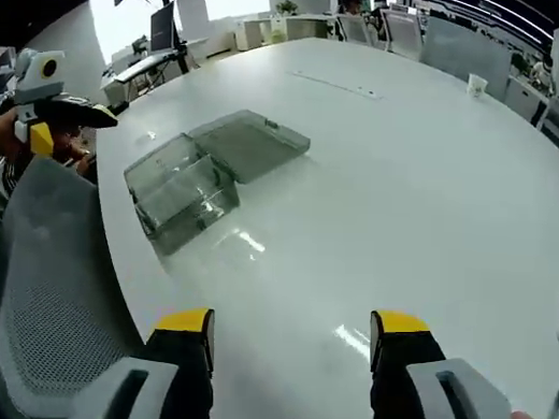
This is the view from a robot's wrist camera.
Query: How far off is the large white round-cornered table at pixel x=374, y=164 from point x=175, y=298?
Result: 30.1 cm
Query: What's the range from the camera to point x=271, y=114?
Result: 41.4 cm
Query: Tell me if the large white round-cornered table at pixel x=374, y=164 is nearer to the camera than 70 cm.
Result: yep
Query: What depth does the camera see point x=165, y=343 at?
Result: 7.0 cm
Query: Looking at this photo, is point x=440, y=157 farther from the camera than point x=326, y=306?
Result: yep
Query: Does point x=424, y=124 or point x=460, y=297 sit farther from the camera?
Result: point x=424, y=124
